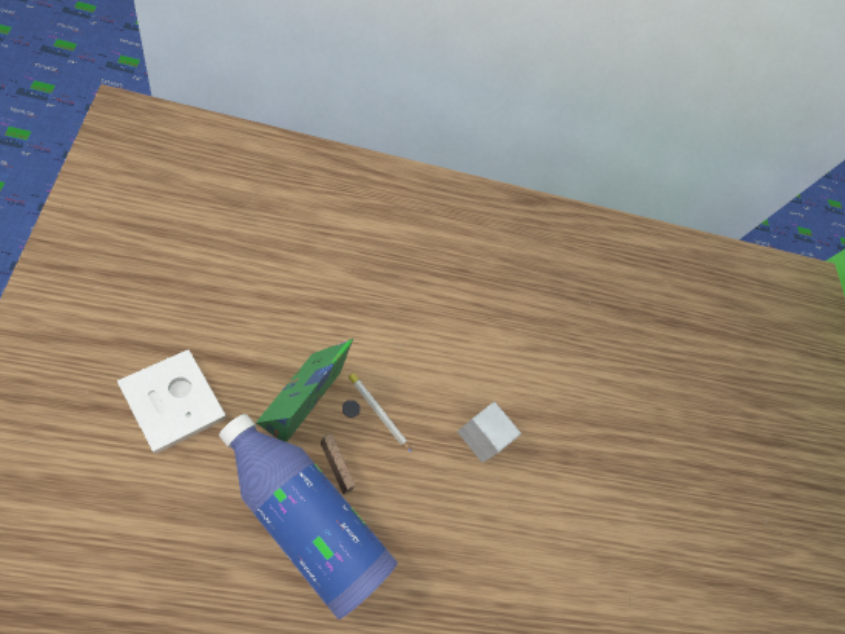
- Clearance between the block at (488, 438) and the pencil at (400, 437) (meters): 0.055 meters
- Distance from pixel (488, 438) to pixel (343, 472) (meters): 0.140 meters
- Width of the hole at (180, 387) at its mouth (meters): 0.021 meters
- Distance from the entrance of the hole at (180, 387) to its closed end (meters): 0.010 meters
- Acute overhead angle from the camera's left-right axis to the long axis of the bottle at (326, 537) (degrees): 45°
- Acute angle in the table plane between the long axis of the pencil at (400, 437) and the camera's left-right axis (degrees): 49°
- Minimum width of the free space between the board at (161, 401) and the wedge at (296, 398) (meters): 0.027 meters
